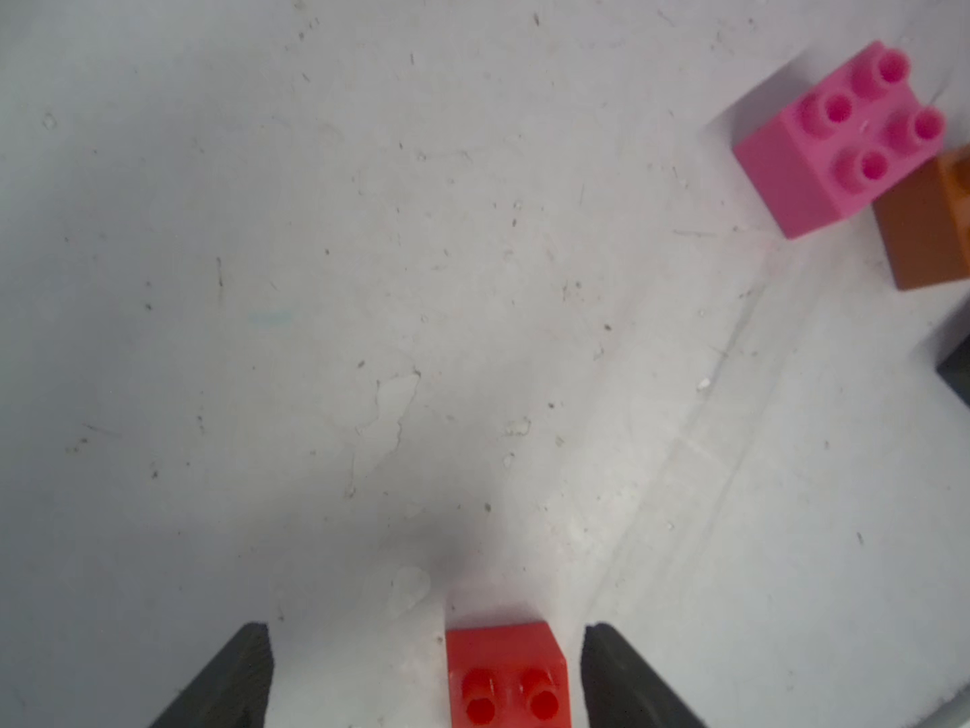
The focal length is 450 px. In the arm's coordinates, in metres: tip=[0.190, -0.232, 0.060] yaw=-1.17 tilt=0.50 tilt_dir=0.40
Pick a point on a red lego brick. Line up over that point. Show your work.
Red lego brick: at (506, 666)
Spot straight below the gripper: (432, 577)
Offset right in the image ≈ 0.019 m
Offset up in the image ≈ -0.016 m
Image right, in the arm's axes = (cos(yaw), sin(yaw)) = (cos(-1.17), sin(-1.17)) = (0.390, -0.921)
Image up, in the arm's axes = (-sin(yaw), cos(yaw)) = (0.921, 0.390)
Move = offset right × image right + offset up × image up = 0.019 × (0.390, -0.921) + (-0.016) × (0.921, 0.390) = (-0.007, -0.024) m
Goal = tip + move = (0.190, -0.232) + (-0.007, -0.024) = (0.183, -0.256) m
Length of the move = √((-0.007)² + (-0.024)²) = 0.025 m
Lined up before the move (within 0.02 m)? 0.025 ≥ 0.02, so no
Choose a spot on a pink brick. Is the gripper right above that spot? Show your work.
Pink brick: at (857, 133)
Spot straight below the gripper: (432, 577)
Offset right in the image ≈ 0.111 m
Offset up in the image ≈ 0.115 m
Image right, in the arm's axes = (cos(yaw), sin(yaw)) = (cos(-1.17), sin(-1.17)) = (0.390, -0.921)
Image up, in the arm's axes = (-sin(yaw), cos(yaw)) = (0.921, 0.390)
Move = offset right × image right + offset up × image up = 0.111 × (0.390, -0.921) + 0.115 × (0.921, 0.390) = (0.149, -0.057) m
Goal = tip + move = (0.190, -0.232) + (0.149, -0.057) = (0.339, -0.289) m
Length of the move = √(0.149² + (-0.057)²) = 0.160 m
Lined up (within 0.02 m)? 0.160 ≥ 0.02, so no
